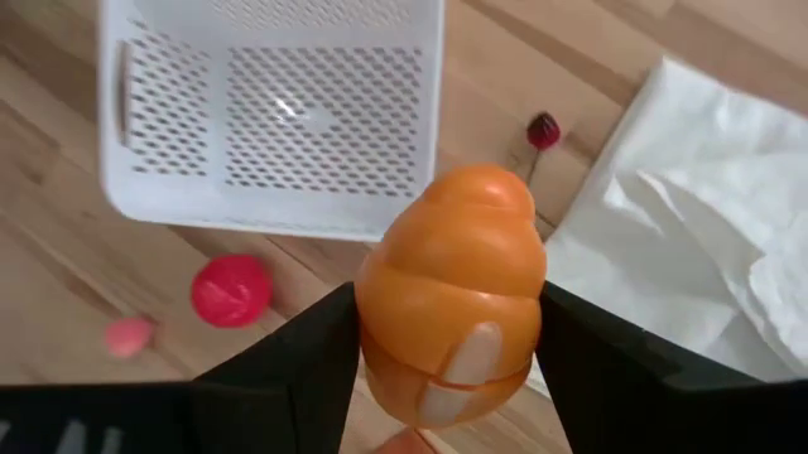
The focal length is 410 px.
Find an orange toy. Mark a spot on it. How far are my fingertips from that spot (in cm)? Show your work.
Where the fingertips would meet: pixel (451, 297), depth ~ 10.9 cm
Orange toy: pixel (452, 310), depth ~ 8.1 cm
Ahead = object depth - fingertip depth = 8.1 - 10.9 = -2.8 cm
Right of the fingertips ~ -0.3 cm
Down from the fingertips ~ -0.2 cm
Total distance = sqrt(ahead**2 + right**2 + down**2) = sqrt((-2.8)**2 + (-0.3)**2 + (-0.2)**2) = 2.8 cm
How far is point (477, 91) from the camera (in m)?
0.282
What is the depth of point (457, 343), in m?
0.081
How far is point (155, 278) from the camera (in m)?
0.335
